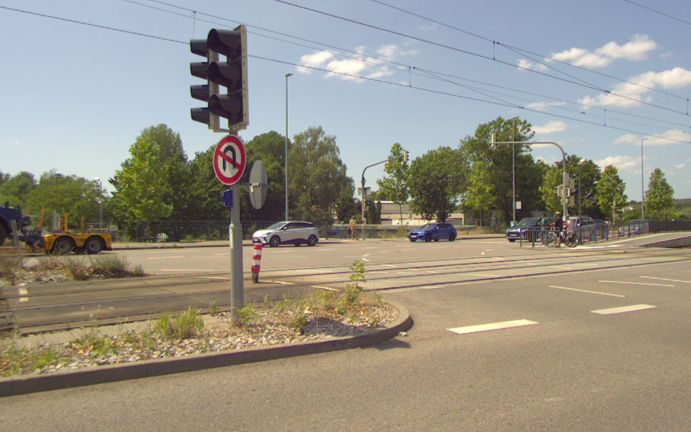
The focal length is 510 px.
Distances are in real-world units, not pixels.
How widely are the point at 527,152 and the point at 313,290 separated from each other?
260 ft

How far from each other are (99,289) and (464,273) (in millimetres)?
7675

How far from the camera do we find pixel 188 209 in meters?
58.6

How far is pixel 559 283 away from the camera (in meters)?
10.3

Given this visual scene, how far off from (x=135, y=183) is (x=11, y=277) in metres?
23.6

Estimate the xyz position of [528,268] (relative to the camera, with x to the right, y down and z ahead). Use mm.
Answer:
(4680, 1276, 13290)

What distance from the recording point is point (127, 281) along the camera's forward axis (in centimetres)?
1005

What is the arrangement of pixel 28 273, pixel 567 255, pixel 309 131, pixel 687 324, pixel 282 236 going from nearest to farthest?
pixel 687 324 < pixel 28 273 < pixel 567 255 < pixel 282 236 < pixel 309 131

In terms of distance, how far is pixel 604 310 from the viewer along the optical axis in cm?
772

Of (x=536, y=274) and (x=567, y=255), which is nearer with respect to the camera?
(x=536, y=274)

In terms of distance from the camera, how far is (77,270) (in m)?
11.3

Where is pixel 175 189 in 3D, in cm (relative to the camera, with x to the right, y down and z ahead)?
(-2026, -306, 5885)

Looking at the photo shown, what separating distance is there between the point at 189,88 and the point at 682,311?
774 cm

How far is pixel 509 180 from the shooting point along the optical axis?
75.5m

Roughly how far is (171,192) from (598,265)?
5091 centimetres

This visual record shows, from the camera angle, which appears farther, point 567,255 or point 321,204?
point 321,204

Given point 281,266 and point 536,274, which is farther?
point 281,266

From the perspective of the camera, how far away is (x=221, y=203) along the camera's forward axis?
62.8 m

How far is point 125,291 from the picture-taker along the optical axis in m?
8.73

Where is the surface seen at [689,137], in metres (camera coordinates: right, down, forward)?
(26.15, -5.74, 39.94)

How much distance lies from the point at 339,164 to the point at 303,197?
712 centimetres

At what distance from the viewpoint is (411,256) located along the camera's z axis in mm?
16620

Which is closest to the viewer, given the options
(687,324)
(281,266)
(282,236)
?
(687,324)
